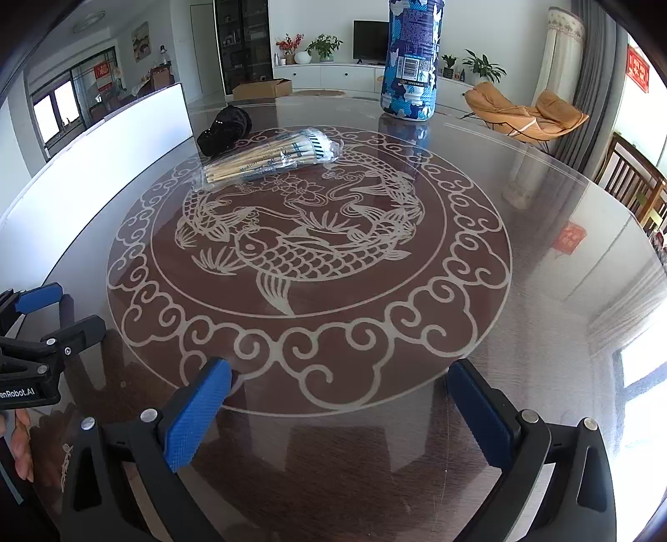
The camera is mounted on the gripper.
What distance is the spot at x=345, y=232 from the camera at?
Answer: 17 cm
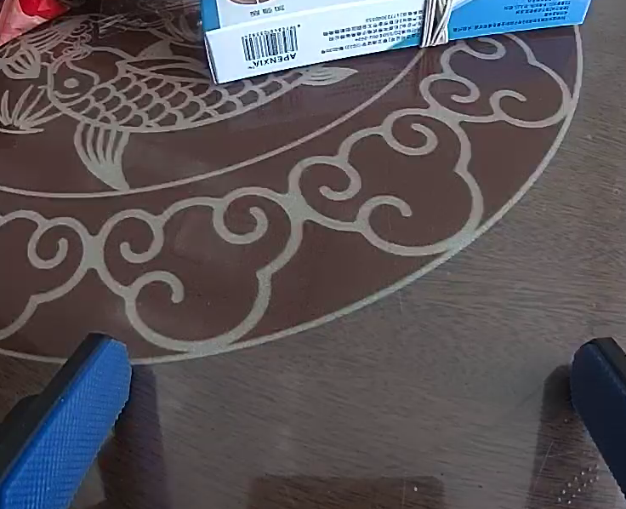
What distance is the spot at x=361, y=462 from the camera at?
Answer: 11 cm
